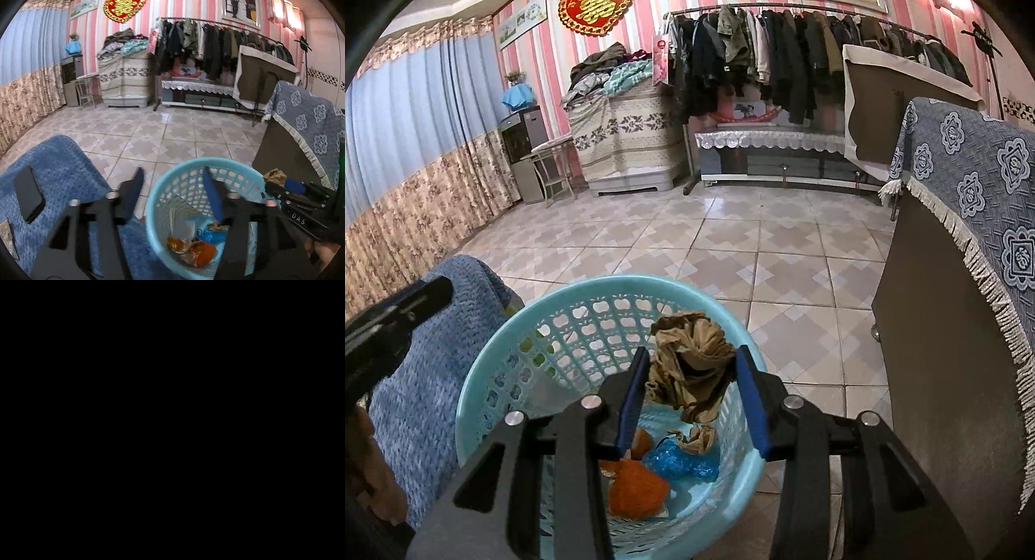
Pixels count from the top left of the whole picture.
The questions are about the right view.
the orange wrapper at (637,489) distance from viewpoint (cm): 22.6
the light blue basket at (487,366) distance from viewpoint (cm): 18.2
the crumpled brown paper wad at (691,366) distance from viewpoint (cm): 11.8
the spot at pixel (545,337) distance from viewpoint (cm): 24.4
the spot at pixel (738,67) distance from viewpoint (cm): 121.0
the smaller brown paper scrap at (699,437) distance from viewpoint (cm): 28.5
